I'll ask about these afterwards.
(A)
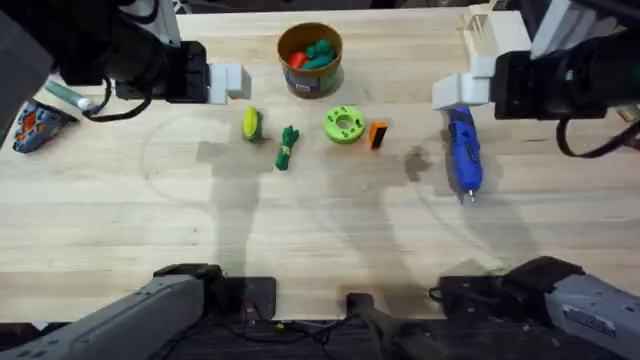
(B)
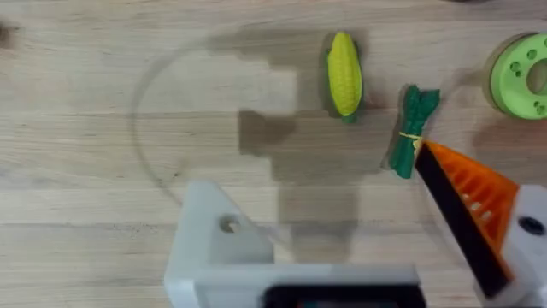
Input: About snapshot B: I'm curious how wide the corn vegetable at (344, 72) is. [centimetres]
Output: 3.6 centimeters
